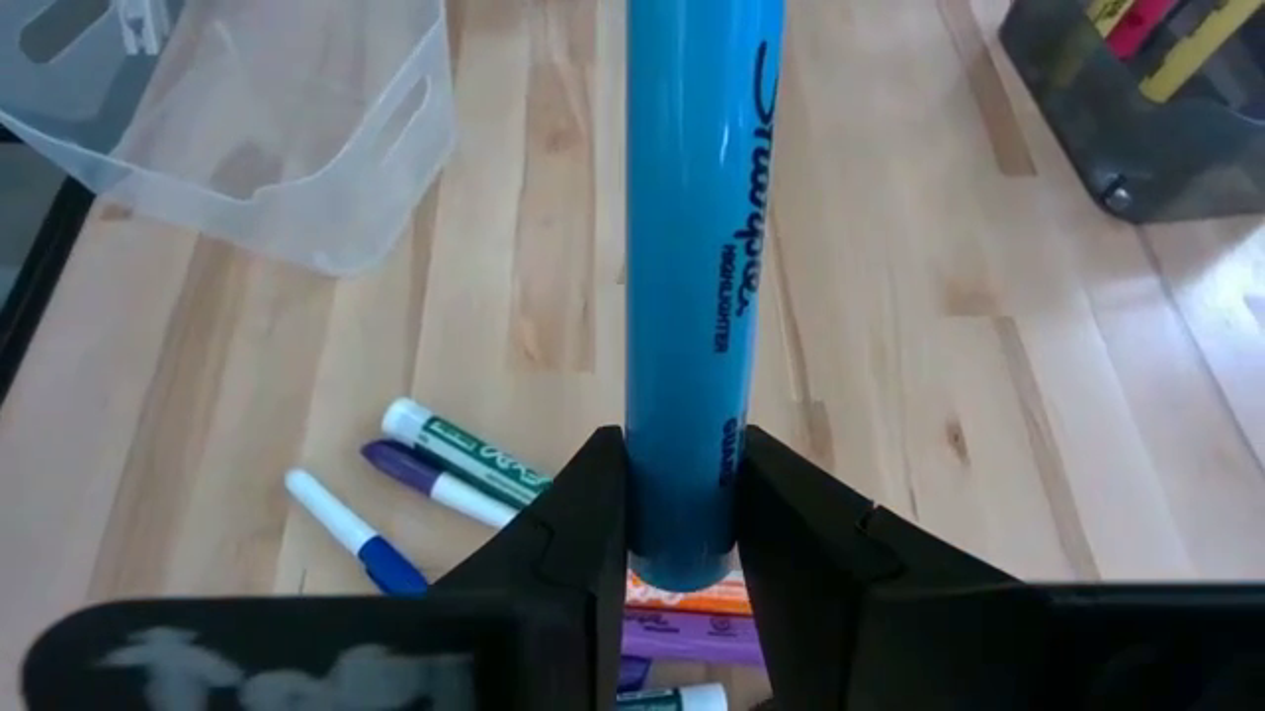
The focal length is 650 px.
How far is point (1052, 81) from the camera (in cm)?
38.9
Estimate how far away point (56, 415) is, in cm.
29.2
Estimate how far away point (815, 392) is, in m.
0.311
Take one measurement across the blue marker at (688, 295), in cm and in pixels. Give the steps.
True size ~ 1.6 cm
Opposite edges: (629, 295), (756, 295)
Apparent size = 756 - 629 = 127 px
